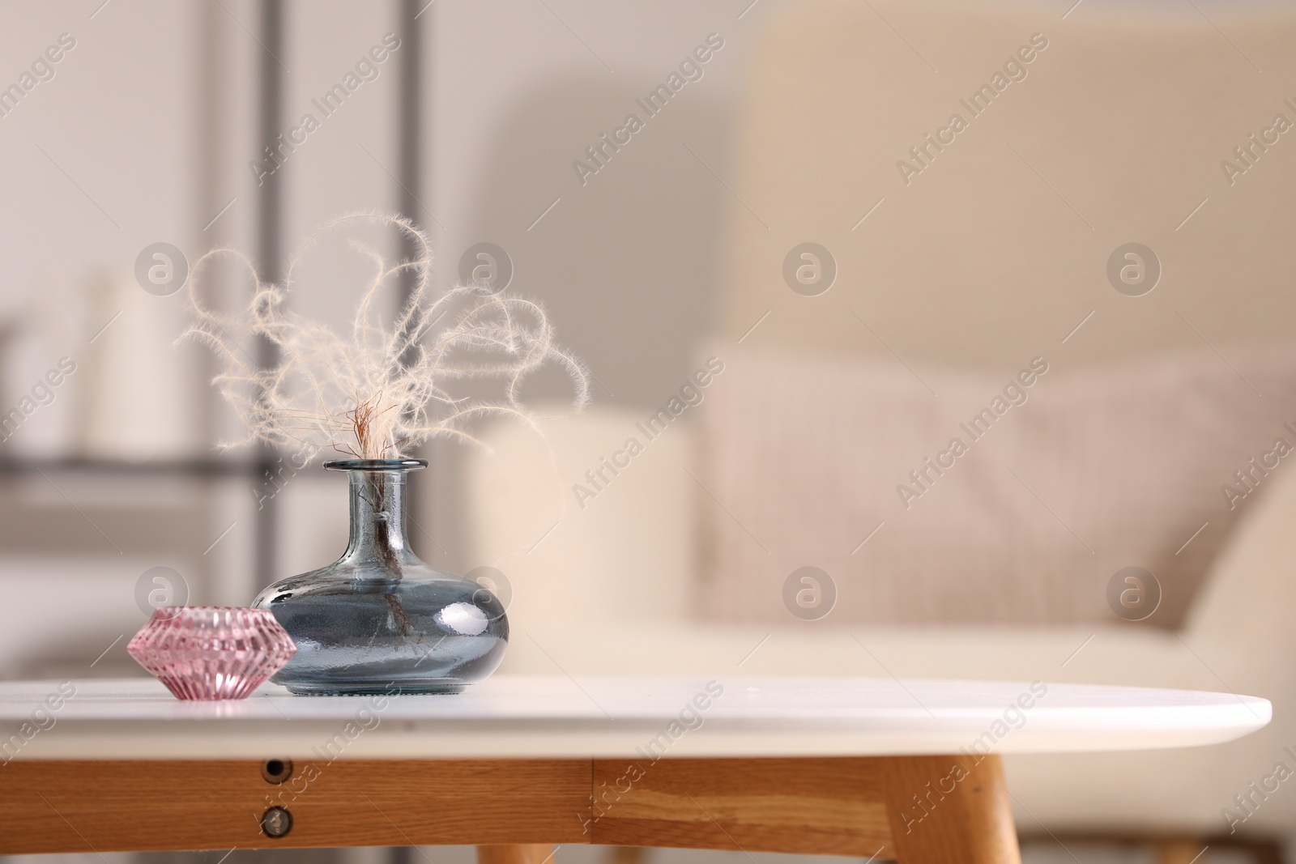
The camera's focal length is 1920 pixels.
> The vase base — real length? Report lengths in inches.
4.0 inches
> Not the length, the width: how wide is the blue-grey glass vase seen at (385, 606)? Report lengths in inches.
5.7 inches
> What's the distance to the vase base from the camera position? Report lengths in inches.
42.3 inches
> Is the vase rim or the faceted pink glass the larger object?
the faceted pink glass
